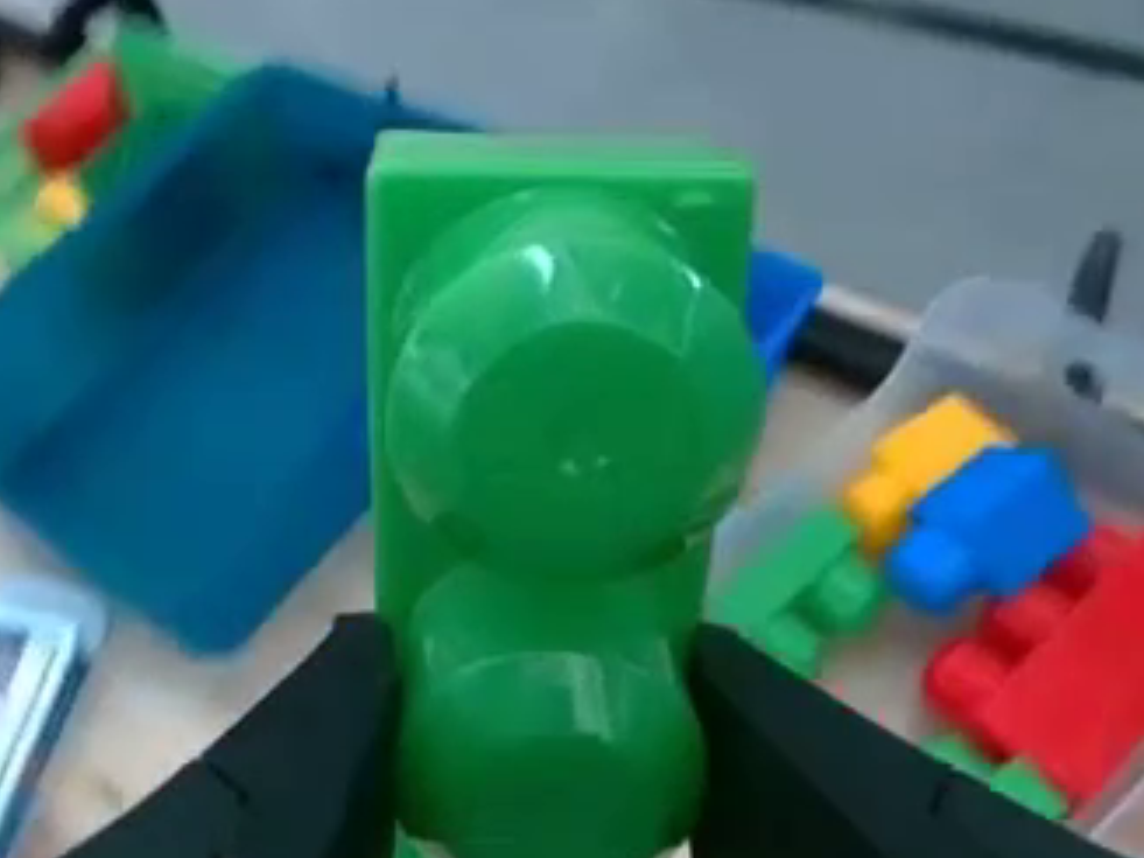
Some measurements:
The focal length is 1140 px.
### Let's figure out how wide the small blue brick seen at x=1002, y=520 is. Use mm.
about 40 mm

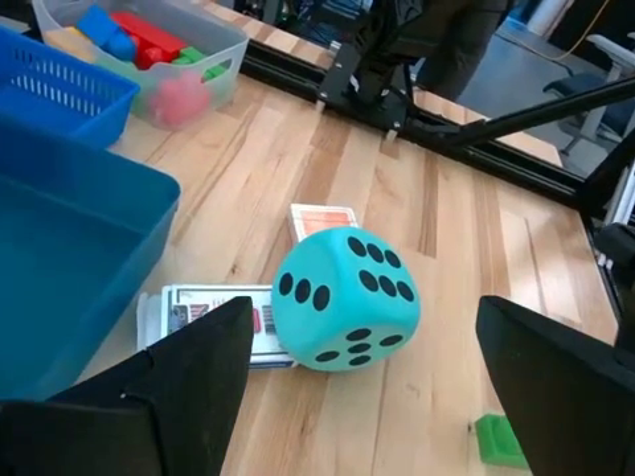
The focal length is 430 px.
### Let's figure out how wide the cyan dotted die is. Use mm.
about 104 mm

